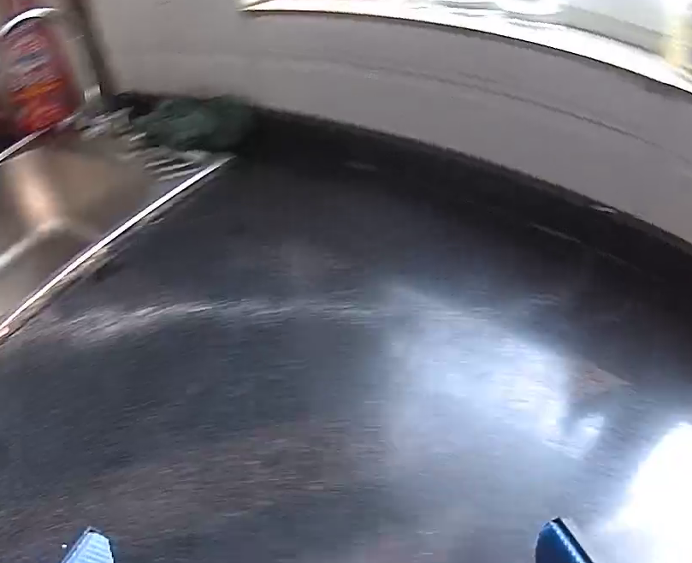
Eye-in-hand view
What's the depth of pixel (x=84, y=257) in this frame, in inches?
18.8 inches
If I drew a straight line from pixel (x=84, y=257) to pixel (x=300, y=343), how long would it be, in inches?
10.1 inches
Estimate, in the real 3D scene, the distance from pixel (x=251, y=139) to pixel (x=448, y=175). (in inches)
10.1 inches
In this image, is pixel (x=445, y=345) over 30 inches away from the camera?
No
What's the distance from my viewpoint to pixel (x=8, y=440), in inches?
12.9 inches
